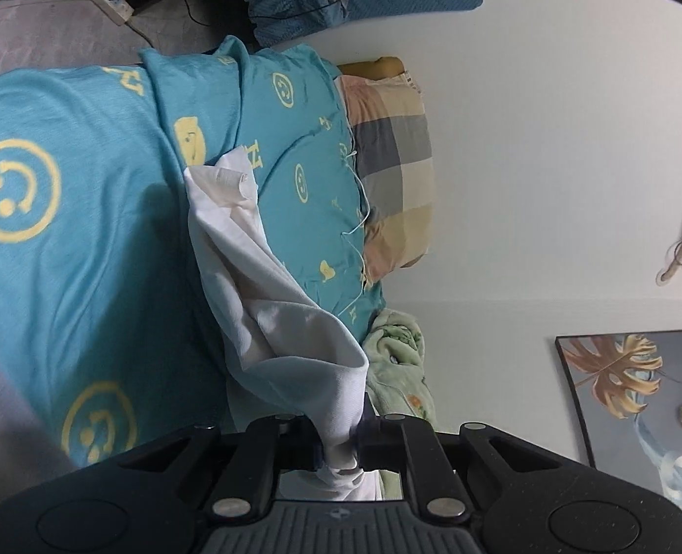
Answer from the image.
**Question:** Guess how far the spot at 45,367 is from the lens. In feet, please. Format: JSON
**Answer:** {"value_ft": 0.6}

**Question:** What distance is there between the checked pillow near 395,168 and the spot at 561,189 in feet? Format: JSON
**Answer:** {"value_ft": 2.6}

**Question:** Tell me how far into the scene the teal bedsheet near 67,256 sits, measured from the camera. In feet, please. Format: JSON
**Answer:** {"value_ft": 0.7}

